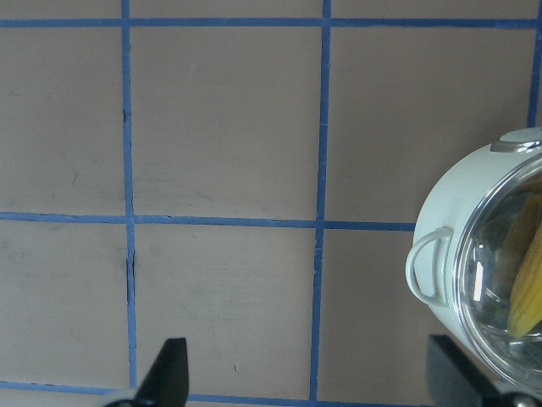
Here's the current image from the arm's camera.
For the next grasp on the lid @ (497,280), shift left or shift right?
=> Right, judging by the image.
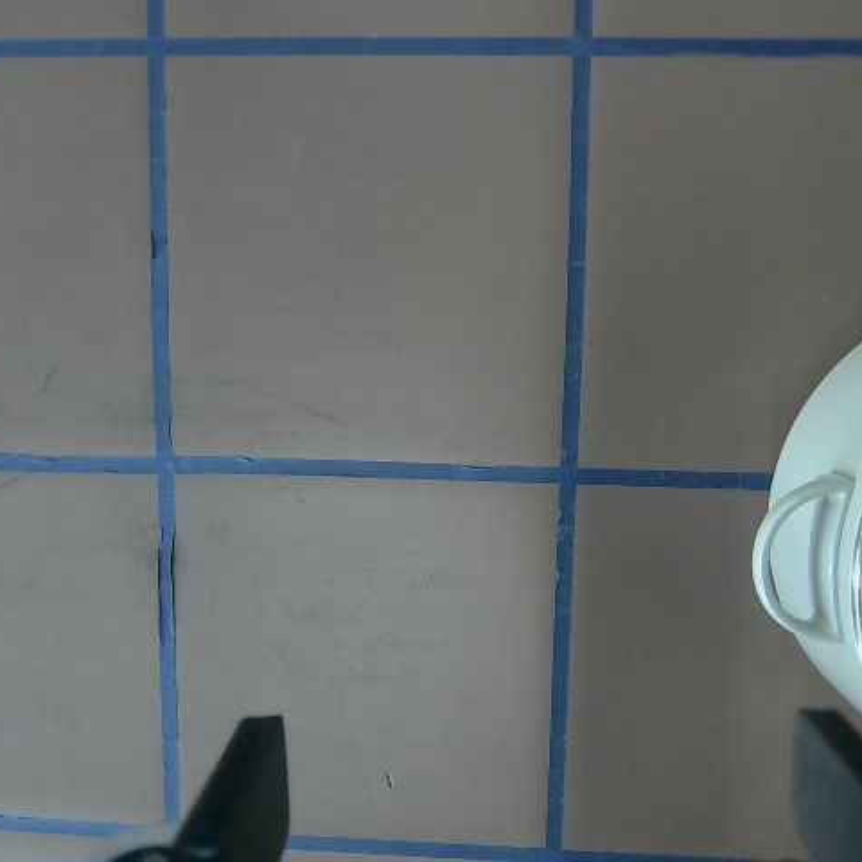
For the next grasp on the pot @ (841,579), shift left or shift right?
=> Right, judging by the image.
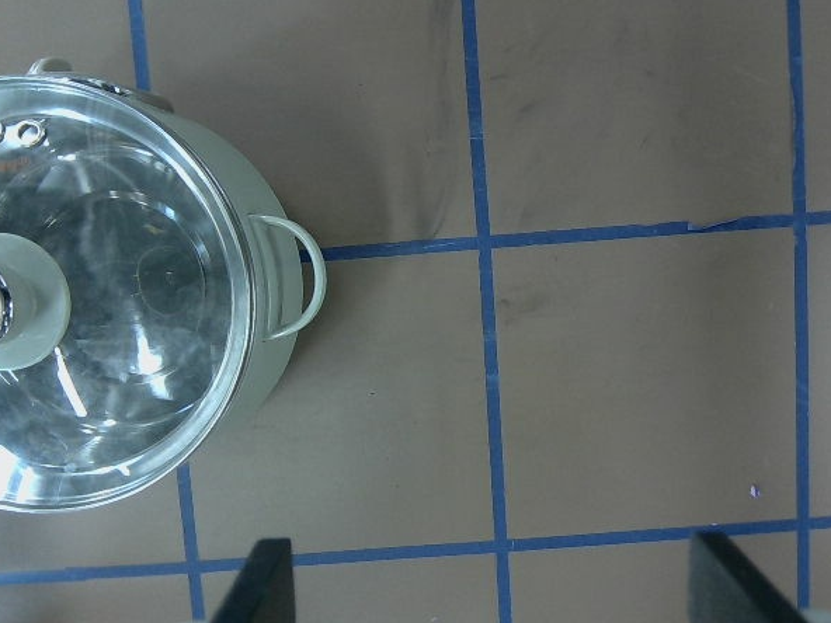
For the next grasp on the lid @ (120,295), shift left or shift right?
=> Left, judging by the image.
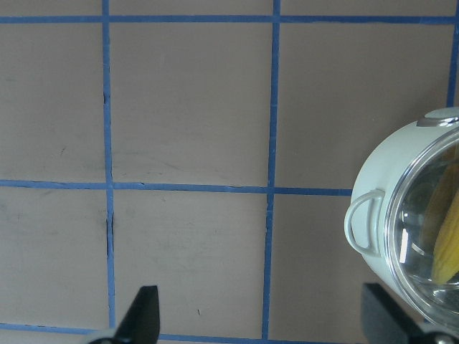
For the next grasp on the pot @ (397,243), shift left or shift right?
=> Right, judging by the image.
